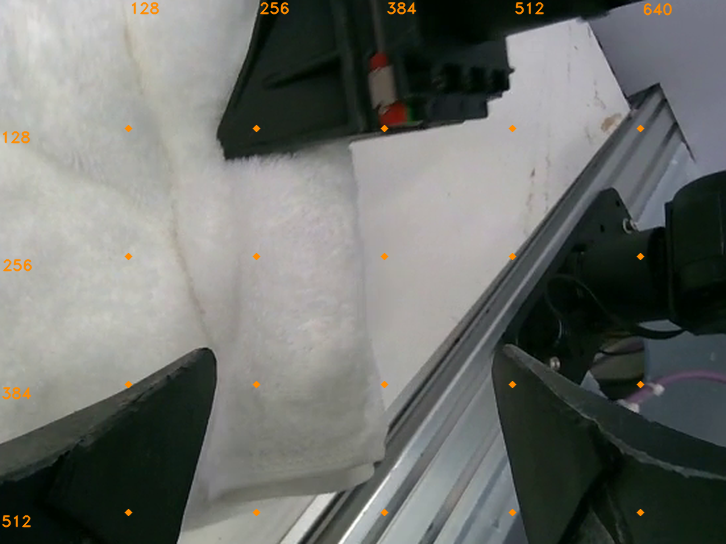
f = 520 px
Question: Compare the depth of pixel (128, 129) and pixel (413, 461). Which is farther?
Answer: pixel (413, 461)

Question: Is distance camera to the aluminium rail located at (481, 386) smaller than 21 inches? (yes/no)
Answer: yes

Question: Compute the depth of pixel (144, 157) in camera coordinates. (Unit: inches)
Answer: 8.4

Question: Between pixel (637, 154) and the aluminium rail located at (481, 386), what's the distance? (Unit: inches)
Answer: 12.2

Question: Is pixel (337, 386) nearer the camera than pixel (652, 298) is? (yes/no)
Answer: yes

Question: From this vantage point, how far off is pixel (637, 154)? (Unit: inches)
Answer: 18.6

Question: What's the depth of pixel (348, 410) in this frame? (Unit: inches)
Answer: 6.8

